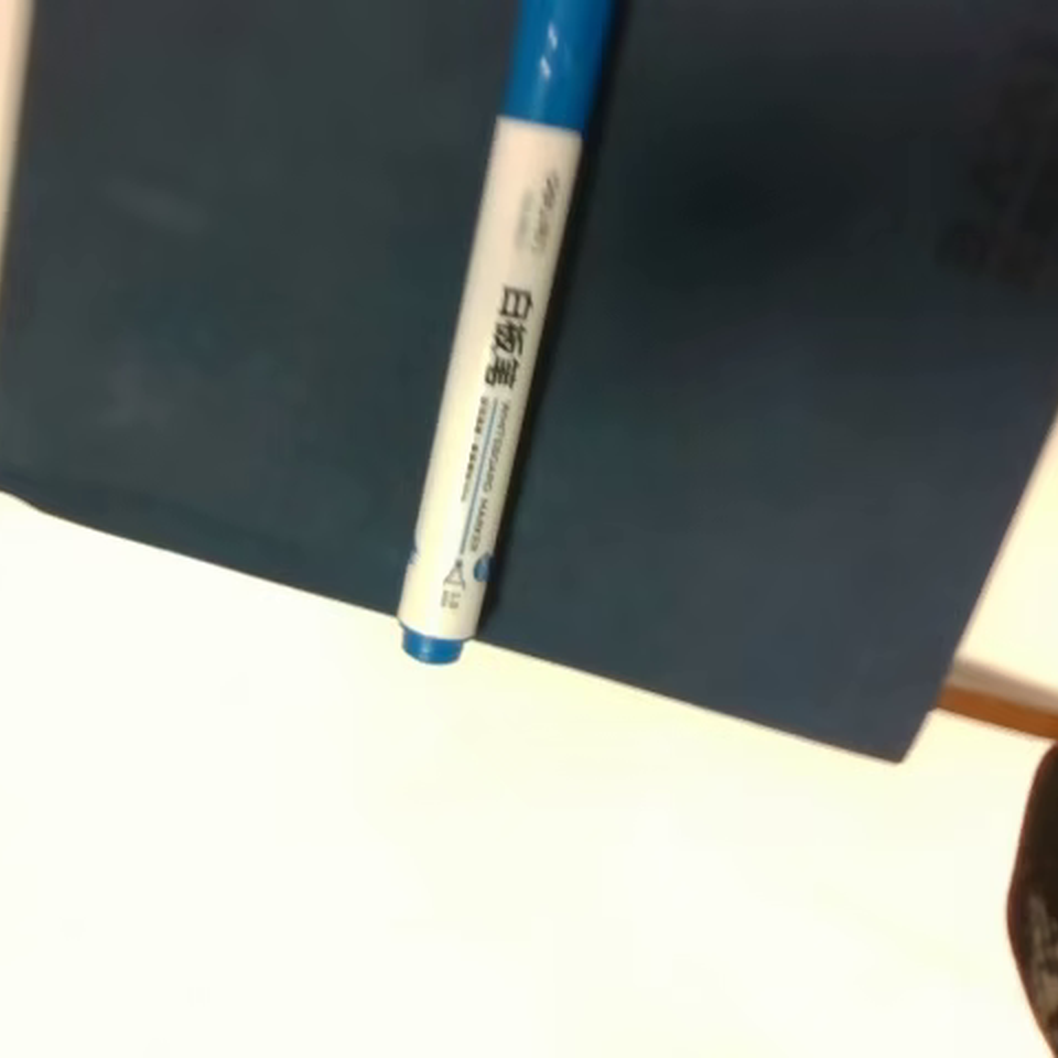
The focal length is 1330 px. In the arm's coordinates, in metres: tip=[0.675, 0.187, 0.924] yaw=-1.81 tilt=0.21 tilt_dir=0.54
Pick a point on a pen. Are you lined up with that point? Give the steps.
Pen: at (558, 42)
Where the gripper would land: (526, 488)
Gap right in the image ~ 0.005 m
Gap up in the image ~ 0.084 m
Image right, in the arm's axes = (cos(yaw), sin(yaw)) = (cos(-1.81), sin(-1.81)) = (-0.237, -0.972)
Image up, in the arm's axes = (-sin(yaw), cos(yaw)) = (0.972, -0.237)
Move = gap right * image right + gap up * image up = 0.005 * (-0.237, -0.972) + 0.084 * (0.972, -0.237) = (0.080, -0.025) m
New position = tip + move = (0.675, 0.187) + (0.080, -0.025) = (0.755, 0.162) m
Length of the move = sqrt(0.080**2 + (-0.025)**2) = 0.084 m
Lined up (within 0.02 m)? 0.084 >= 0.02, so no
